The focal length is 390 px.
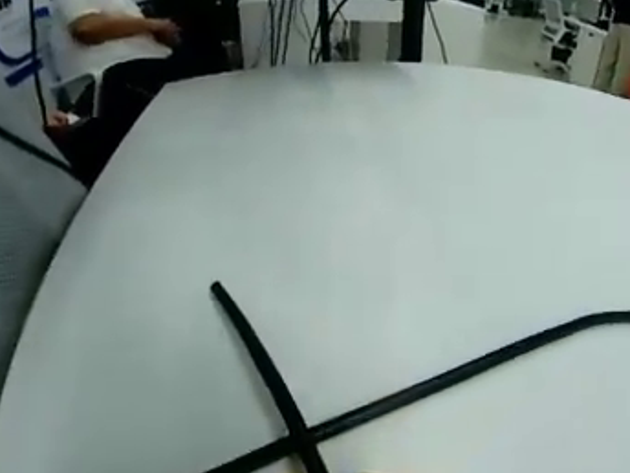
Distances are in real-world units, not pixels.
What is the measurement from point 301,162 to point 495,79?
0.362 m

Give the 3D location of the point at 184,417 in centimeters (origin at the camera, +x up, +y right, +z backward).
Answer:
(-6.7, -5.2, -13.1)

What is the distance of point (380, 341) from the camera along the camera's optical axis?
155 millimetres

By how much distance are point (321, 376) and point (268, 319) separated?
3.7 centimetres

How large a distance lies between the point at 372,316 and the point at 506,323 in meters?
0.063

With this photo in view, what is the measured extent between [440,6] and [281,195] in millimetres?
1808

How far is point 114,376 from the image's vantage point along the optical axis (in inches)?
5.74

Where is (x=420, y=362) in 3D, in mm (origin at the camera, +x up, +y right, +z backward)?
(-50, 43, -146)

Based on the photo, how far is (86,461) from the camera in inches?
4.52

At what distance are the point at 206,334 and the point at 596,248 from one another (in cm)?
23.1

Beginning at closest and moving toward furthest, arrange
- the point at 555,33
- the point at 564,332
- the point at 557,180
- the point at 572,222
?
the point at 564,332, the point at 572,222, the point at 557,180, the point at 555,33

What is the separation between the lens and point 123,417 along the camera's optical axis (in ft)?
0.429

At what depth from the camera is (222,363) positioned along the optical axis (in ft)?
0.493

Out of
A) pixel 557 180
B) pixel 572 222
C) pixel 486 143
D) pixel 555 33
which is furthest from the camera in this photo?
pixel 555 33

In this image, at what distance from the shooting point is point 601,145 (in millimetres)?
326

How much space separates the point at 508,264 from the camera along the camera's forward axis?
0.616ft

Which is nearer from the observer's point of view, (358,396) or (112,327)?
(358,396)

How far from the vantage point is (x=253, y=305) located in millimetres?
174

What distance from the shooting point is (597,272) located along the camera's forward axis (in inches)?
7.17

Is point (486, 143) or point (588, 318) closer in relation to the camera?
point (588, 318)

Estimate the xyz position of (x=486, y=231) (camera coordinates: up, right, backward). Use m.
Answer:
(0.005, 0.098, -0.209)

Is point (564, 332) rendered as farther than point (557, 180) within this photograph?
No

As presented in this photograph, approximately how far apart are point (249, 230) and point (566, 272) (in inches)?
7.11
